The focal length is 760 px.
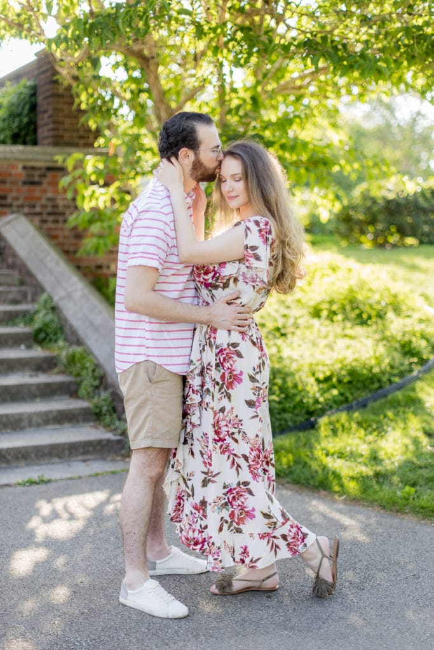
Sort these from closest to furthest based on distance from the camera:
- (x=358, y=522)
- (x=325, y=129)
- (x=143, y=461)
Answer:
1. (x=143, y=461)
2. (x=358, y=522)
3. (x=325, y=129)

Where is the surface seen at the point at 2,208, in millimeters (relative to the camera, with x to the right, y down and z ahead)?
(-2205, -1201, 7867)

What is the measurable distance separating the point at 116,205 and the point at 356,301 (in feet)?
9.41

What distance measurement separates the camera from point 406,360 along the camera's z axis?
277 inches

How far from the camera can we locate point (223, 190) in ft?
10.7

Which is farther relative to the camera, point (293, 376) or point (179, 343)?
point (293, 376)

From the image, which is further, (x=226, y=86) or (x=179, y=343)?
(x=226, y=86)

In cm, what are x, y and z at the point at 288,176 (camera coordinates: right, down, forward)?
(56, -117, 602)

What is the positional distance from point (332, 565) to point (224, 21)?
333cm

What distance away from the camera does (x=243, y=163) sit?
126 inches

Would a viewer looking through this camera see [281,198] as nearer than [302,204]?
Yes

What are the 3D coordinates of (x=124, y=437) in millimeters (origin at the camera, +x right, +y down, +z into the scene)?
(-655, 797, 5430)

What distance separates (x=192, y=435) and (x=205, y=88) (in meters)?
3.70

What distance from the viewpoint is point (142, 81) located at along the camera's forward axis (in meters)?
5.52

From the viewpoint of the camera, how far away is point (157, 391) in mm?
3174

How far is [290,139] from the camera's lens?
5992mm

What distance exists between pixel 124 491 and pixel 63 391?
9.45ft

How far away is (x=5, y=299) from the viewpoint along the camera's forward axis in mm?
7176

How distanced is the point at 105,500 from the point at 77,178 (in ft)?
13.0

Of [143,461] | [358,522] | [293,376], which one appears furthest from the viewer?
[293,376]

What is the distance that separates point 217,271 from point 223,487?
91 cm

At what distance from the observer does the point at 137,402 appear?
3188mm

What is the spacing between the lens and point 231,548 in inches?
126
